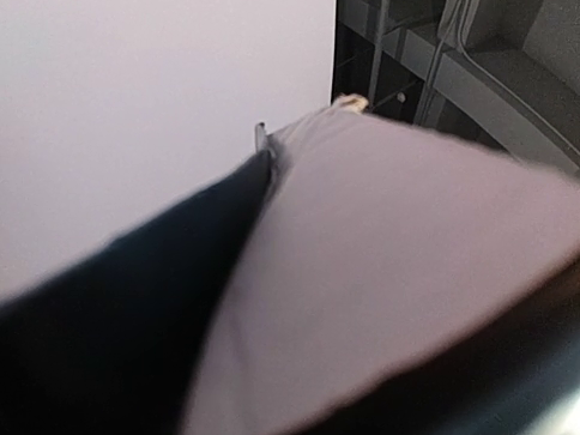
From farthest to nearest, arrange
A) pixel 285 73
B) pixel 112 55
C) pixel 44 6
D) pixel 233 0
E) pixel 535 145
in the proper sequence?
pixel 535 145 → pixel 285 73 → pixel 233 0 → pixel 112 55 → pixel 44 6

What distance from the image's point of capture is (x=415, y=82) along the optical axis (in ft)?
7.885

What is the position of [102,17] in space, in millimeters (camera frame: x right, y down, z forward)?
(-246, -262, 447)

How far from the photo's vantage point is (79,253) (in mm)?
741

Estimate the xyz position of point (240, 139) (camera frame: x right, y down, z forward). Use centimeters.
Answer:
(-10.6, -16.5, 84.4)

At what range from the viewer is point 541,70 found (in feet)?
6.422

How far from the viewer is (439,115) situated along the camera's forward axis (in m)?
2.470

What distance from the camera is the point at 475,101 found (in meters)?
2.031

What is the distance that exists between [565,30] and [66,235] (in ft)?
8.161

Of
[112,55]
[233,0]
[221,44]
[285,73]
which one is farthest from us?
[285,73]

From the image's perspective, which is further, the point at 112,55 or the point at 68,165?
the point at 68,165

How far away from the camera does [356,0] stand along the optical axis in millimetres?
2257

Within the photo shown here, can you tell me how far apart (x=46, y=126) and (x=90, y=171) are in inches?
5.23

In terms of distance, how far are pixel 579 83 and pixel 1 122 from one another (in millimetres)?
2576

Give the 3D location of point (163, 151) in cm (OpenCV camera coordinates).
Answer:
(-23.4, -12.3, 71.7)

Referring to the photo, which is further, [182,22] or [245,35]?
[245,35]

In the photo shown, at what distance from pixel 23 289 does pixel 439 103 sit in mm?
2427

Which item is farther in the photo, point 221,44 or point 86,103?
point 221,44

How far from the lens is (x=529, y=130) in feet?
5.936

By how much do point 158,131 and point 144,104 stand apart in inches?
2.89

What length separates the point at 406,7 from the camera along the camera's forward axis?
2117 mm

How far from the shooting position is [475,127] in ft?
7.550

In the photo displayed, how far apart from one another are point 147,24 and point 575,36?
228.6 centimetres
